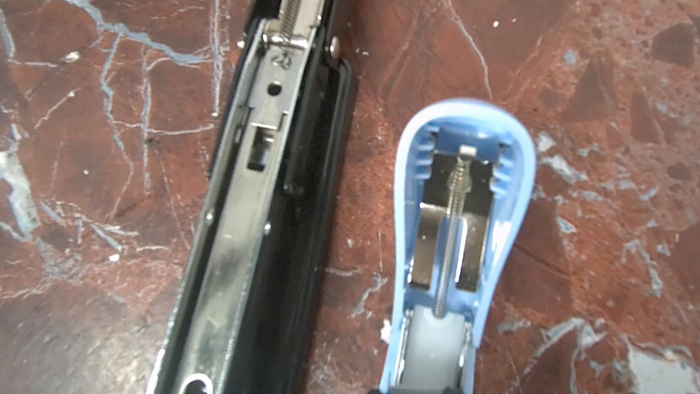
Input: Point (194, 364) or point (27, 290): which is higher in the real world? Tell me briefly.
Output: It's point (194, 364).
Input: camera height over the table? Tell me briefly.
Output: It's 13.0 cm up.
